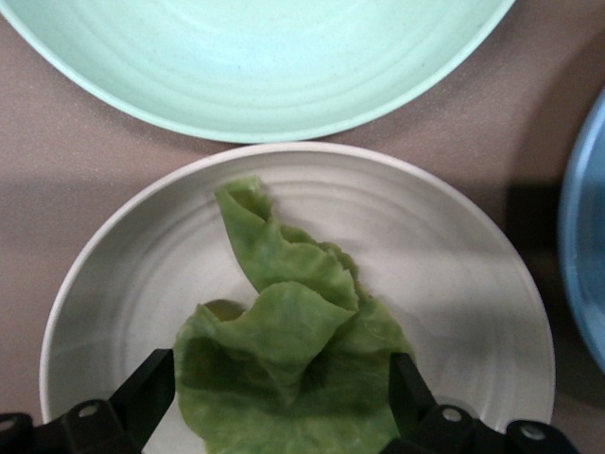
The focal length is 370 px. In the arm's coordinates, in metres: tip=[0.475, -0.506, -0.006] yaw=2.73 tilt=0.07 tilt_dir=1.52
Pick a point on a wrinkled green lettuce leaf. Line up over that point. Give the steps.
Wrinkled green lettuce leaf: pixel (288, 360)
Where the gripper would land: (282, 369)
Offset right in the picture ≈ 0.004 m
Offset up in the picture ≈ 0.017 m
Picture right, in the arm's axes = (cos(yaw), sin(yaw)) = (cos(2.73), sin(2.73)) = (-0.916, 0.400)
Picture up, in the arm's axes = (-sin(yaw), cos(yaw)) = (-0.400, -0.916)
Move = offset right · picture right + offset up · picture up = 0.004 · (-0.916, 0.400) + 0.017 · (-0.400, -0.916) = (-0.010, -0.014) m
Goal = tip + move = (0.475, -0.506) + (-0.010, -0.014) = (0.465, -0.520) m
Distance to move = √((-0.010)² + (-0.014)²) = 0.017 m
Already lined up (within 0.02 m)? 0.017 < 0.02, so yes
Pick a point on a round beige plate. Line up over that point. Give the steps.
Round beige plate: pixel (454, 254)
Where the gripper would land: (282, 369)
Offset right in the picture ≈ 0.071 m
Offset up in the picture ≈ 0.054 m
Picture right, in the arm's axes = (cos(yaw), sin(yaw)) = (cos(2.73), sin(2.73)) = (-0.916, 0.400)
Picture up, in the arm's axes = (-sin(yaw), cos(yaw)) = (-0.400, -0.916)
Move = offset right · picture right + offset up · picture up = 0.071 · (-0.916, 0.400) + 0.054 · (-0.400, -0.916) = (-0.087, -0.021) m
Goal = tip + move = (0.475, -0.506) + (-0.087, -0.021) = (0.388, -0.527) m
Distance to move = √((-0.087)² + (-0.021)²) = 0.089 m
Already lined up (within 0.02 m)? 0.089 ≥ 0.02, so no
